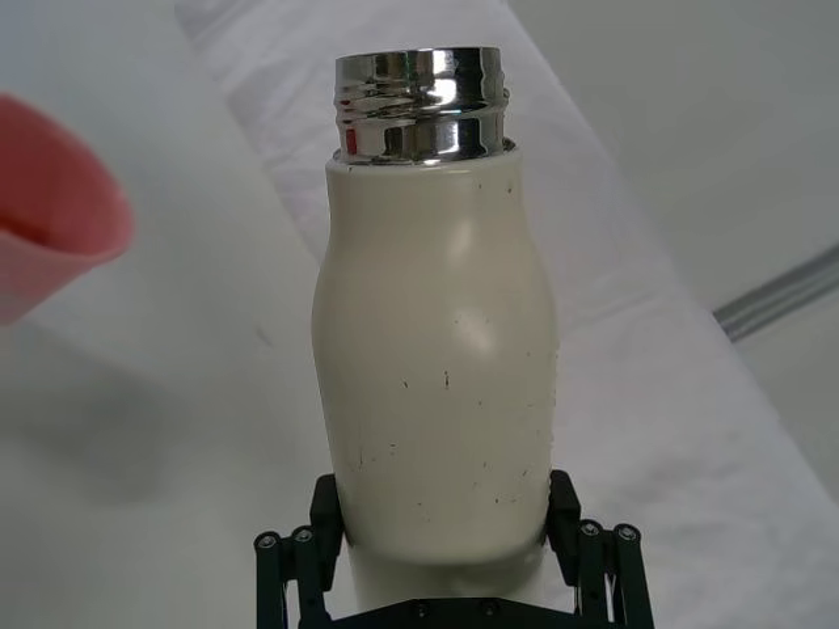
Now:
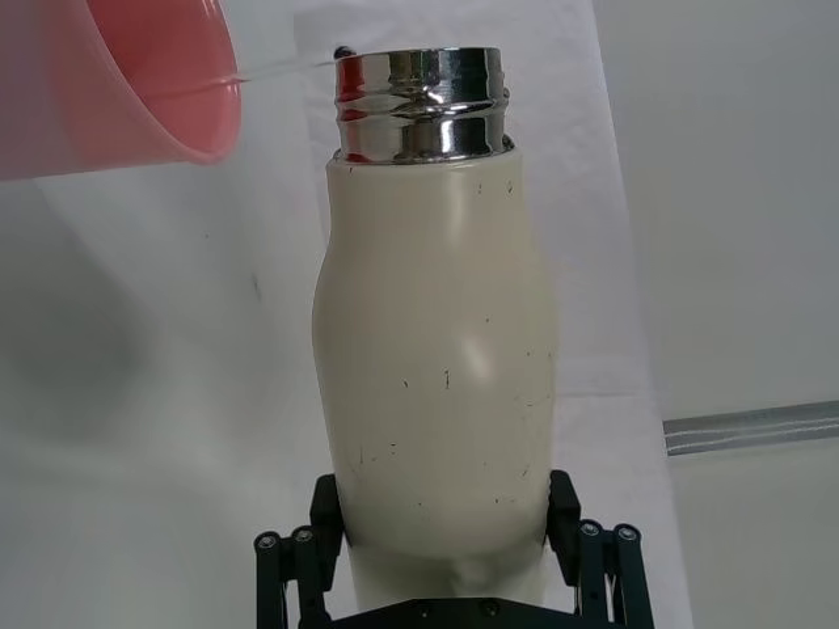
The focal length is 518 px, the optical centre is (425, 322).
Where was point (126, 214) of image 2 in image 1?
[117, 322]
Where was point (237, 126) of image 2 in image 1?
[127, 225]
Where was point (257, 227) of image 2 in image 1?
[247, 289]
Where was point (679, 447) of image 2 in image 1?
[751, 325]
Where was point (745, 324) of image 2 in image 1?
[765, 178]
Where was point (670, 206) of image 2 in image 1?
[639, 101]
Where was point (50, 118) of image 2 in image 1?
out of view
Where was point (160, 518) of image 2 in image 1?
[228, 543]
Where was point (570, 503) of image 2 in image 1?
on the gripper
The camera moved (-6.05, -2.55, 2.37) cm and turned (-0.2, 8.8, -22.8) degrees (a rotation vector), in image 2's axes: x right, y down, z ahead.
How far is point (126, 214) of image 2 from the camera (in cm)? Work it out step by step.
Same point in image 1: (117, 322)
Lens distortion: small
Corrected for the turn = (117, 322) rotated by (0.2, -8.8, 22.8) degrees = (28, 171)
Disparity in x = 28 - 126 = -98 px
Pixels from centre = 28 - 425 = -397 px
Depth = (focal length * move right - pixels from centre * move ahead) / disparity = (518 * (-6.05) - (-397) * 2.37) / (-98) = (-3133.9 - (-940.89)) / (-98) = -2193.01 / (-98) = 22.4 cm
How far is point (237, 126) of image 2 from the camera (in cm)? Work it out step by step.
Same point in image 1: (127, 225)
Lens distortion: small
Corrected for the turn = (127, 225) rotated by (0.2, -8.8, 22.8) degrees = (83, 78)
Disparity in x = 83 - 237 = -154 px
Pixels from centre = 83 - 425 = -342 px
Depth = (focal length * move right - pixels from centre * move ahead) / disparity = (518 * (-6.05) - (-342) * 2.37) / (-154) = (-3133.9 - (-810.54)) / (-154) = -2323.36 / (-154) = 15.1 cm
